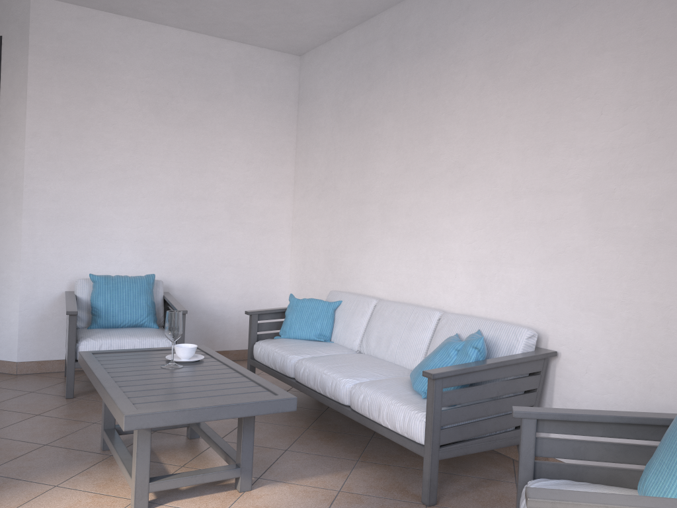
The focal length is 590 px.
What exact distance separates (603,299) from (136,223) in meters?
3.68

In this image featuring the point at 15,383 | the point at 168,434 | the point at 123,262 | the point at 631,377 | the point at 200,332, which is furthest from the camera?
the point at 200,332

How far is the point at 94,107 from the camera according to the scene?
4.71 meters

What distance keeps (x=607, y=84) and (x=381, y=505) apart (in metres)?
2.21

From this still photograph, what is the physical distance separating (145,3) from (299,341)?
9.31 ft

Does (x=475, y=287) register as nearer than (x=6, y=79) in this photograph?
Yes

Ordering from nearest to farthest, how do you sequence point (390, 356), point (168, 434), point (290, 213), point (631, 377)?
point (631, 377) → point (168, 434) → point (390, 356) → point (290, 213)

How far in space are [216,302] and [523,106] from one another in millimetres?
3221

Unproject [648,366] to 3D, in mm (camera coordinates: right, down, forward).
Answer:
(1366, 493, 2580)

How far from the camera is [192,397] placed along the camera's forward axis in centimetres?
244

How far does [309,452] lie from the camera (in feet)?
10.4

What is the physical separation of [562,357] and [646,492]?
1.37 meters

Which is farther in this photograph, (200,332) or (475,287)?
(200,332)

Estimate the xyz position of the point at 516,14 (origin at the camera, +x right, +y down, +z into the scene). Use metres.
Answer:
(1.00, -1.35, 3.31)

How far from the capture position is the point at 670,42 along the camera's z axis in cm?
254

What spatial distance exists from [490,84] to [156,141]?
2.87m

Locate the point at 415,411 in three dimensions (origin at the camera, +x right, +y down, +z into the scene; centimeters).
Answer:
(36, 73, 271)

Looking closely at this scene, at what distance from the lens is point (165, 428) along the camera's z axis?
10.5 ft

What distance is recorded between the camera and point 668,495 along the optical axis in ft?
4.94

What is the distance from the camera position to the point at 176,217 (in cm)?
508

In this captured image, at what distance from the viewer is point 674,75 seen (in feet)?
8.28

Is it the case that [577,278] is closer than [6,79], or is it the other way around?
[577,278]

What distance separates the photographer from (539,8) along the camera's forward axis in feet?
10.4
